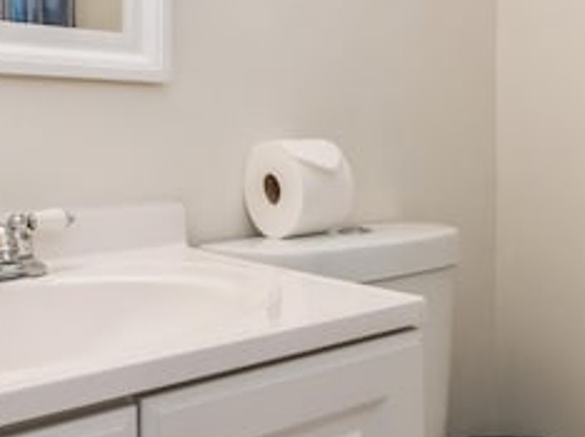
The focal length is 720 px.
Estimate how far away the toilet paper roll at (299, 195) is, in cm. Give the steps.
Edges: (243, 189), (355, 189)
Real span: about 16.7 cm
Apparent span = 355 - 243 = 112 px
Depth = focal length * real span / apparent span = 720 * 16.7 / 112 = 107.4 cm
